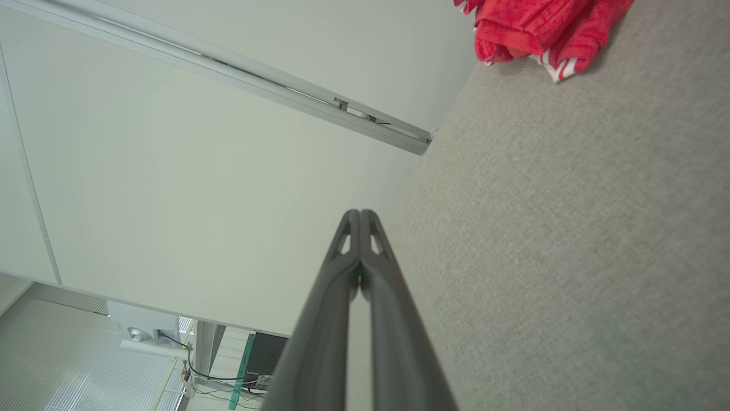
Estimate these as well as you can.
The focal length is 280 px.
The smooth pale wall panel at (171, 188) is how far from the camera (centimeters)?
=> Looks like 77cm.
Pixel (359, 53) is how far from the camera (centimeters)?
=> Looks like 61cm.
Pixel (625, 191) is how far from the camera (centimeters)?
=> Looks like 14cm.
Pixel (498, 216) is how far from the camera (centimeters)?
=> Looks like 22cm.
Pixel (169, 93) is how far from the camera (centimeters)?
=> Looks like 63cm.
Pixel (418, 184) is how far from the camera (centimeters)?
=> Looks like 40cm.
